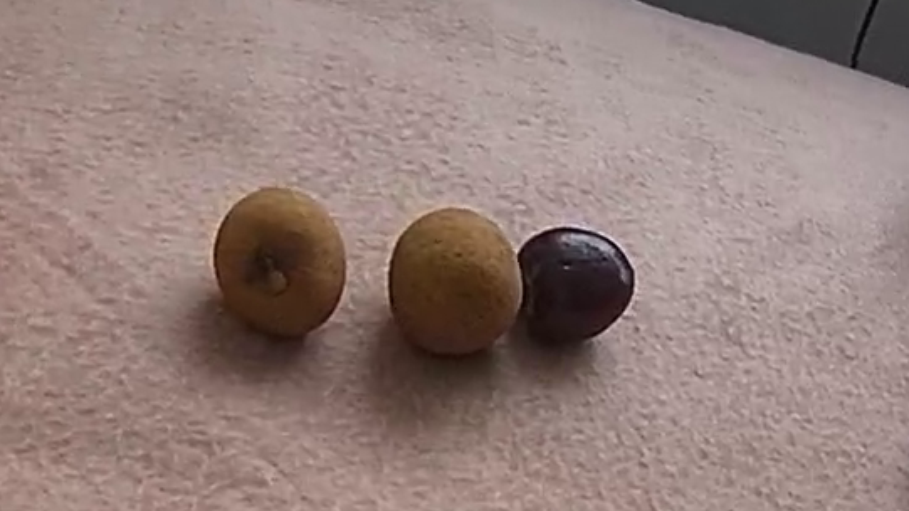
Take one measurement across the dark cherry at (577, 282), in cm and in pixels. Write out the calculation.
True span ~ 2.3 cm
Edges: (572, 228), (583, 340)
Span in pixels = sqrt((583 - 572)**2 + (340 - 228)**2) = 113 px
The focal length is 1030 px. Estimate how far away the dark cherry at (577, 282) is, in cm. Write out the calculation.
Depth = focal length * true span / span in pixels = 1030 * 2.3 / 113 = 21.0 cm
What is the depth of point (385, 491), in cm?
17.6
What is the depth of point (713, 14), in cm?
50.8
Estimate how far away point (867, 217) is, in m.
0.29
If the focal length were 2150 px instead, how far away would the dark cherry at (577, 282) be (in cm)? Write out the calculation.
Depth = focal length * true span / span in pixels = 2150 * 2.3 / 113 = 43.8 cm
